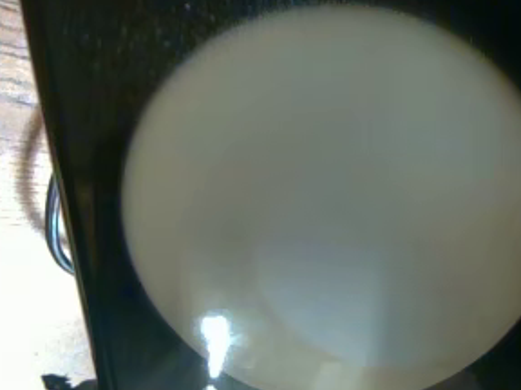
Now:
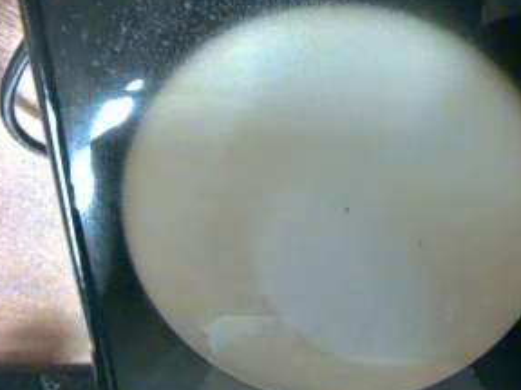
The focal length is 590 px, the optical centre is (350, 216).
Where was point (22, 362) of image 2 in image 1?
out of view
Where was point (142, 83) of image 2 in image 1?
moved
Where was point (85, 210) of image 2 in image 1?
moved
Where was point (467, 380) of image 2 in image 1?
moved
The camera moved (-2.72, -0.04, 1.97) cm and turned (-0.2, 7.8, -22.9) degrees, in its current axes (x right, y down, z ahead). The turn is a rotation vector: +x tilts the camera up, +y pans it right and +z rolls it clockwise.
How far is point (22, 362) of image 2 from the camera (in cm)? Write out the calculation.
Same point in image 1: out of view, so can't triangulate
Depth by eye ≈ 44.4 cm
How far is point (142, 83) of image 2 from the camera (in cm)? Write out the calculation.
Same point in image 1: it moved, so can't triangulate
Depth by eye ≈ 7.1 cm
